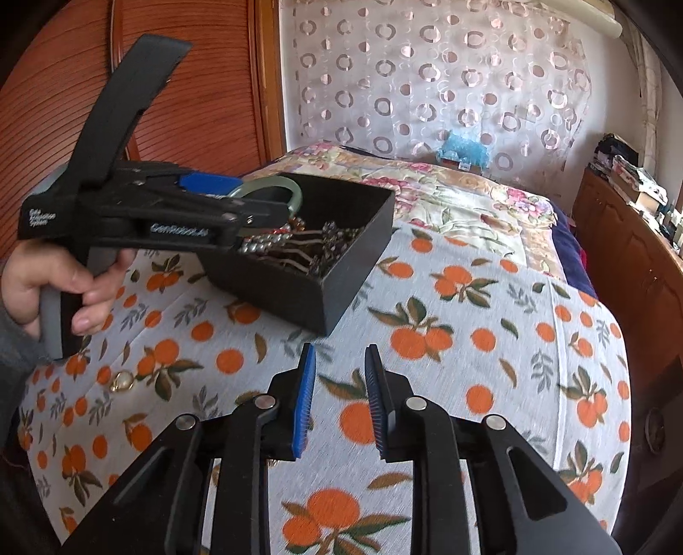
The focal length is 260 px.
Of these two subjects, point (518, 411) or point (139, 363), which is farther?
point (139, 363)

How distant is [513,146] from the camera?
1355 millimetres

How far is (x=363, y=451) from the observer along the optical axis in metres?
0.125

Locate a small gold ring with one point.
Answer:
[122, 381]

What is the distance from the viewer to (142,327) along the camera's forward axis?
18.6cm

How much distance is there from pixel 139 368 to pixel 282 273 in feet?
0.481

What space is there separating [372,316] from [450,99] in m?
1.942

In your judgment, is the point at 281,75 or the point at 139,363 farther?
the point at 281,75

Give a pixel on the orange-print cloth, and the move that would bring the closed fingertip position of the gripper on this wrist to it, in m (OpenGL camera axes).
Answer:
(491,342), offset (0.111, -0.004, -0.040)

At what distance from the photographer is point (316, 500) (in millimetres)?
105

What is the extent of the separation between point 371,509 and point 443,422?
0.281 feet

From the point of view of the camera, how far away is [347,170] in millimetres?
1170

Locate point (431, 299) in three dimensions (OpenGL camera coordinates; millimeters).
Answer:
(73, -9, -201)

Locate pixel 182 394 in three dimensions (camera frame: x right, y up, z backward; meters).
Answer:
(-0.109, -0.073, -0.147)

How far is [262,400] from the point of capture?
0.077 m

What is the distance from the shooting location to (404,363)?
163 millimetres

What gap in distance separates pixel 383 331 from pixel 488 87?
197.7 cm

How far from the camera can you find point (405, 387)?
0.086 metres
